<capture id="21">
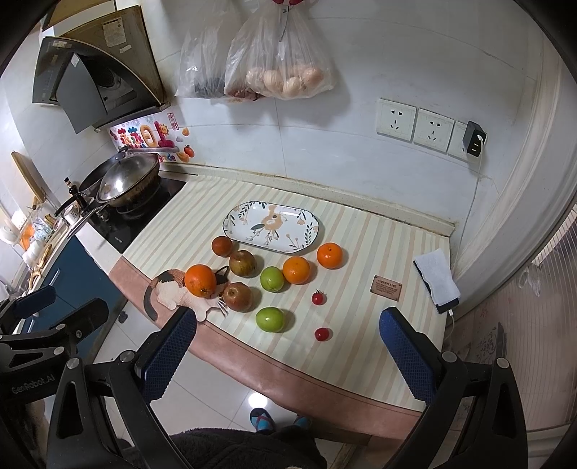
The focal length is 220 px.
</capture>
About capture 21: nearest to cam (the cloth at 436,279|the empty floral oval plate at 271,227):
the cloth
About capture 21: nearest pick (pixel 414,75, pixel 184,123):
pixel 414,75
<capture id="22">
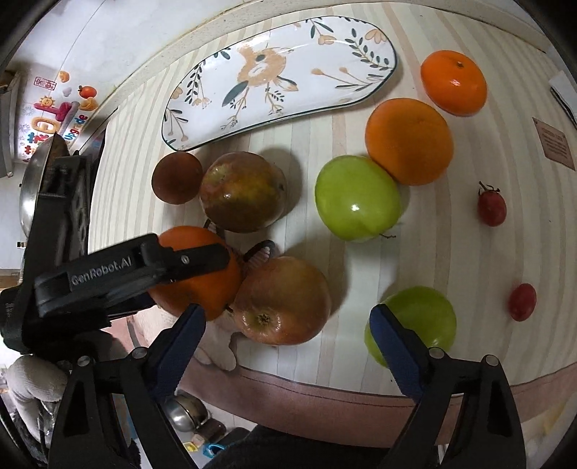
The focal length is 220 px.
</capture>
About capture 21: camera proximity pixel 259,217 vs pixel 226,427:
pixel 259,217
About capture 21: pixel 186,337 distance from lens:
10.0 centimeters
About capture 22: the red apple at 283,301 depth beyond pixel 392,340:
4.2 centimeters
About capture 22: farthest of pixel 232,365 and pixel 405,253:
pixel 232,365
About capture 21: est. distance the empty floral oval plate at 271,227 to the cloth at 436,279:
47.3 centimeters
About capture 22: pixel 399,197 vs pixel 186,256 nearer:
pixel 399,197
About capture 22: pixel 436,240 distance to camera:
14.2 centimeters
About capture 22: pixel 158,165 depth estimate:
18.6 centimeters
